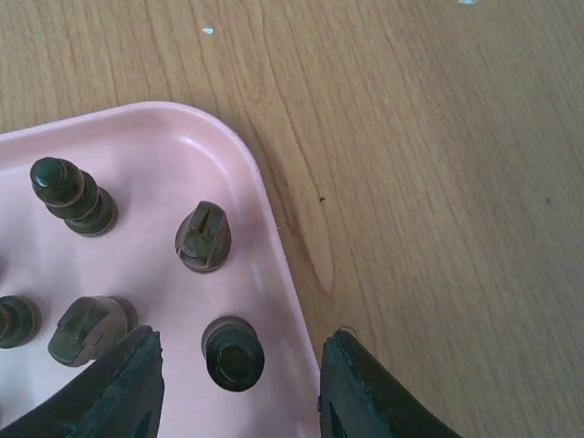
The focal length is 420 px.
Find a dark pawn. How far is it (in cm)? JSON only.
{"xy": [71, 193], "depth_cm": 10.8}
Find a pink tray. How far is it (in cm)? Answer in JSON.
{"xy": [163, 156], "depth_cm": 14.6}
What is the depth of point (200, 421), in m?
0.127
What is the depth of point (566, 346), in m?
0.138
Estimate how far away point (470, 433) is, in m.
0.131
